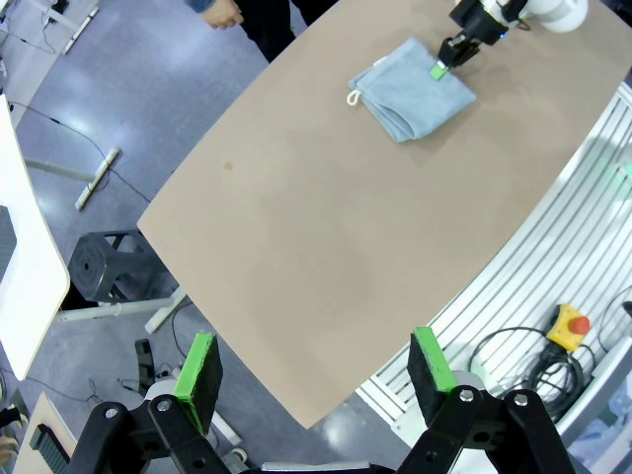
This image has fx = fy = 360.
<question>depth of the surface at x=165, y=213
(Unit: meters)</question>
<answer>0.760 m</answer>
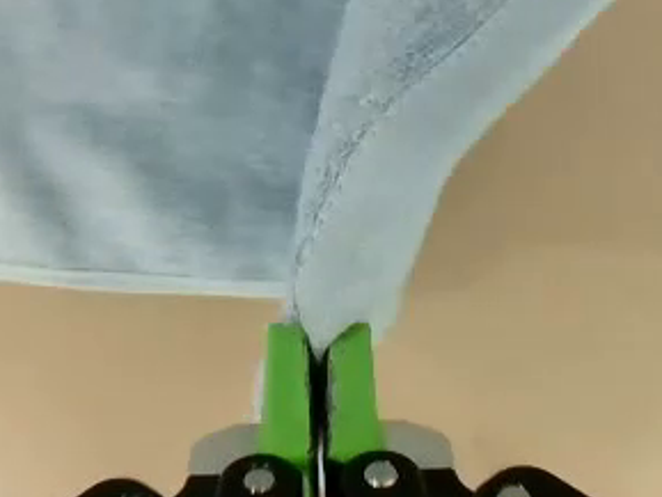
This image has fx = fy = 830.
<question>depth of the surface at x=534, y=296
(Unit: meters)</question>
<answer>0.299 m</answer>
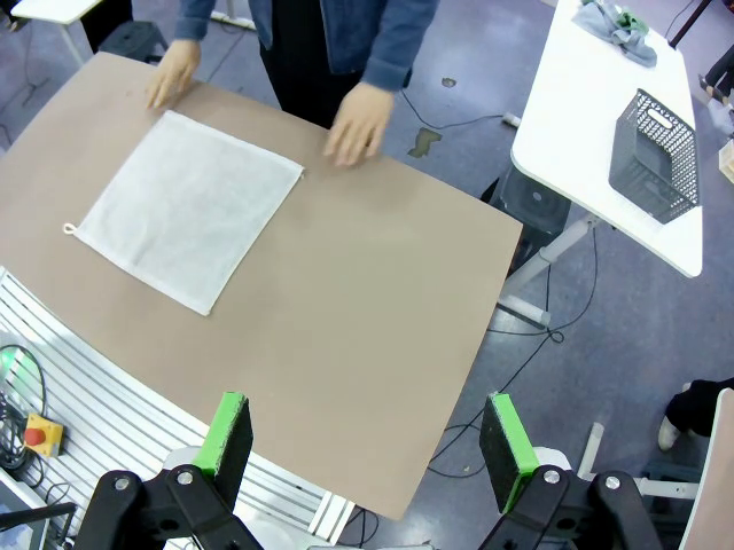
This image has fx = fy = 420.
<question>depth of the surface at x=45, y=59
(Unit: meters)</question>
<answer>1.925 m</answer>
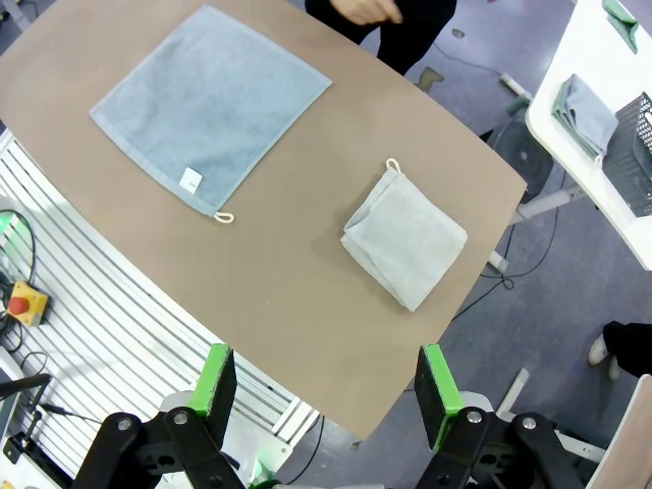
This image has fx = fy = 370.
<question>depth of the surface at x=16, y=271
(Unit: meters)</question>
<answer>0.630 m</answer>
